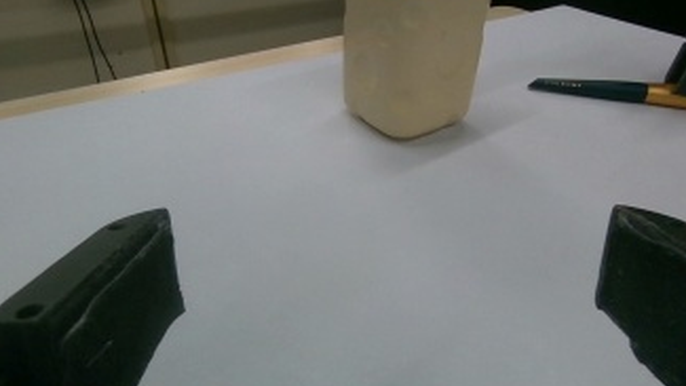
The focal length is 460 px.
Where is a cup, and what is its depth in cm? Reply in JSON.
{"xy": [416, 49], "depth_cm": 29.2}
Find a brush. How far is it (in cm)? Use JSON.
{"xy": [623, 91], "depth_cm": 39.9}
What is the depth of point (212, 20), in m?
1.456
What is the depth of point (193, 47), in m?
1.464
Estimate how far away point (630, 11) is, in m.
0.951
